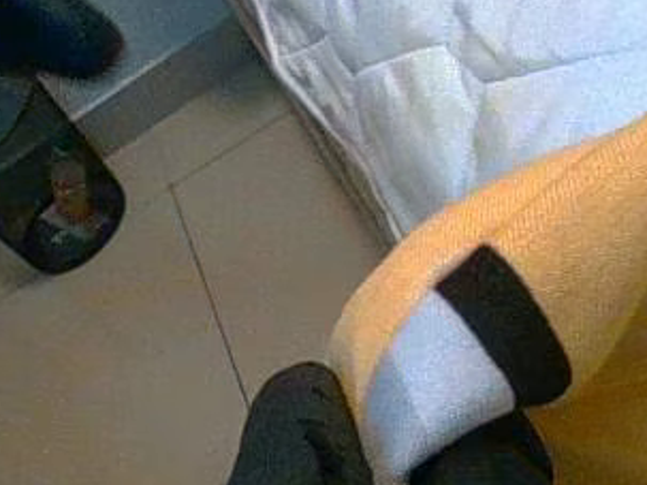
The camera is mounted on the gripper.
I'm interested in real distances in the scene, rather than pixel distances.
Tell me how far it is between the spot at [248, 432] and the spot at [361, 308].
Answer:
Estimated: 0.6 inches.
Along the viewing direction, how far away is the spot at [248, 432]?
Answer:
Estimated at 3.0 inches.
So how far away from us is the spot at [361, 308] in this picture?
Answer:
Roughly 3.0 inches.
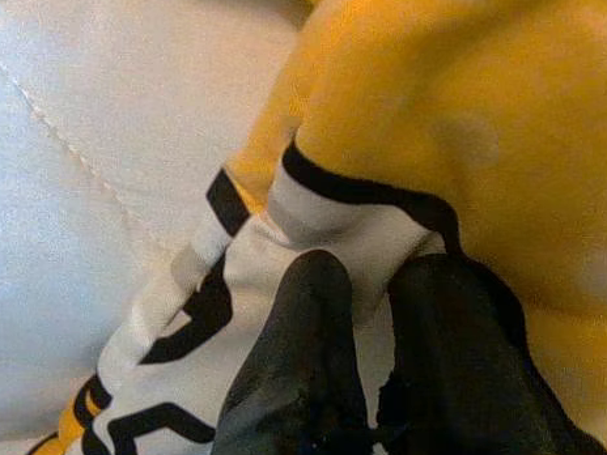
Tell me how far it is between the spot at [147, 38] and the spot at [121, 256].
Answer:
Estimated: 1.9 inches.
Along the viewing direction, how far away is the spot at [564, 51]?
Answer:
Estimated at 2.5 inches.
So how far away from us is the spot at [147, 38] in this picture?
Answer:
Roughly 4.7 inches.
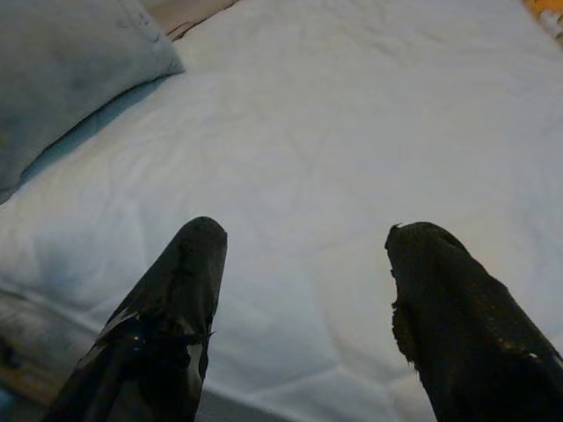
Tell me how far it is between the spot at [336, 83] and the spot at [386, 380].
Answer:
Estimated: 17.1 inches.
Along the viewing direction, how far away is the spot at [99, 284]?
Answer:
Estimated at 13.8 inches.
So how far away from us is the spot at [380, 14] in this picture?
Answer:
Roughly 30.9 inches.
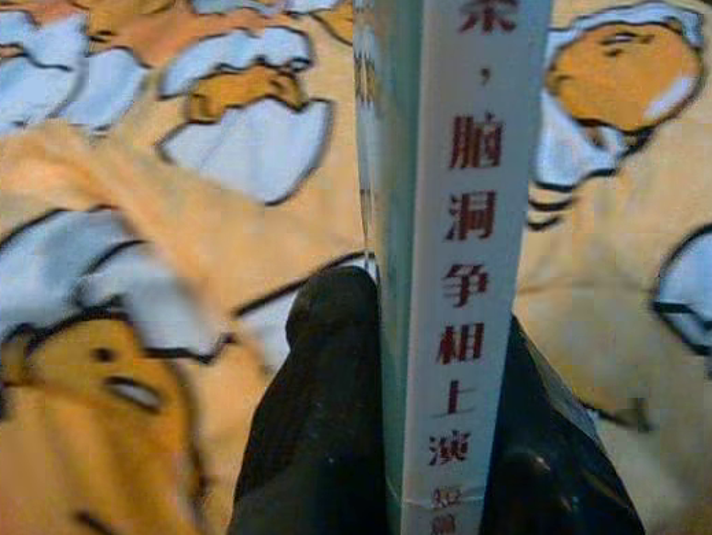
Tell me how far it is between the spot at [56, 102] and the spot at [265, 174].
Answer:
Estimated: 9.3 inches.
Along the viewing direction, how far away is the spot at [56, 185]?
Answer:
Estimated at 14.1 inches.
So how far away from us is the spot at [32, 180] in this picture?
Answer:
Roughly 14.4 inches.
